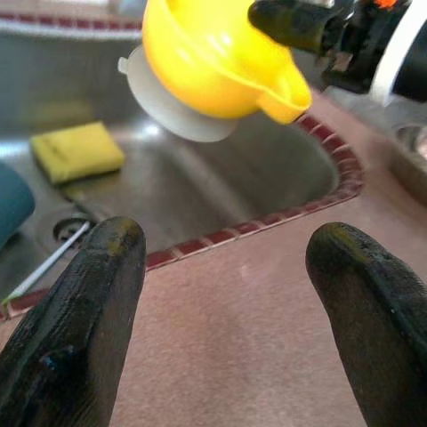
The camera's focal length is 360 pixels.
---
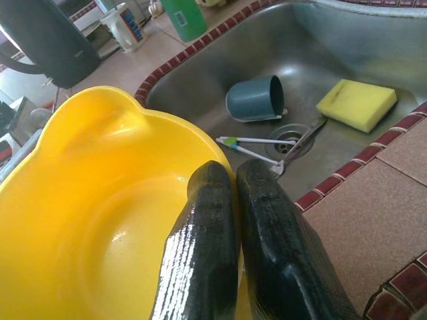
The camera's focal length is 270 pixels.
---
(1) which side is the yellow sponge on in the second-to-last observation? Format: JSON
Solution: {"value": "left"}
